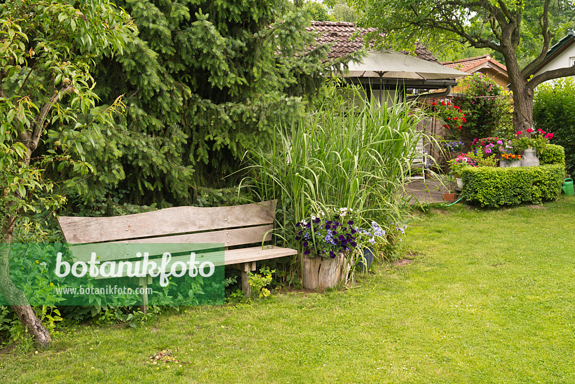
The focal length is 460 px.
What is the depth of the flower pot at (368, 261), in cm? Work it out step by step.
Edge pixels: (371, 247), (362, 271)
True size ≈ 28.1 cm
Apparent size = √((371 - 362)² + (271 - 247)²) = 26 px
Depth = focal length × true size / apparent size = 460 × 28.1 / 26 = 497.2 cm
